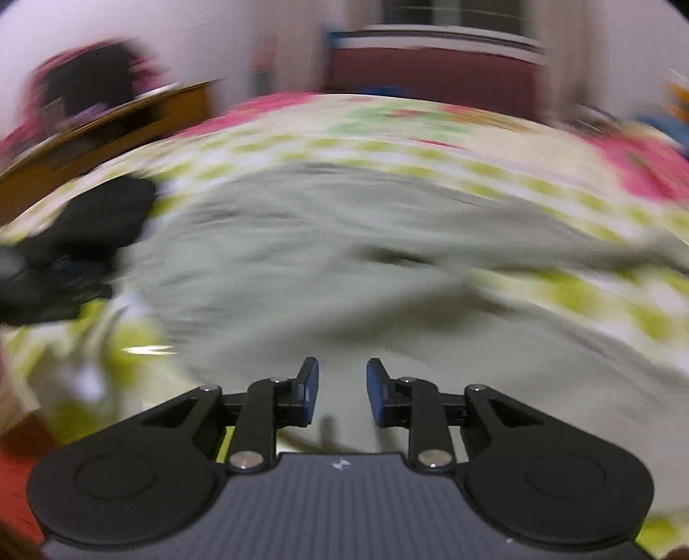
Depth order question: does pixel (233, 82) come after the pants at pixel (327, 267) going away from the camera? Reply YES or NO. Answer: YES
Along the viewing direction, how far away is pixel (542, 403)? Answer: ~17.8 cm
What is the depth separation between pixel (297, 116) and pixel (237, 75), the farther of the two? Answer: ~116.0 cm
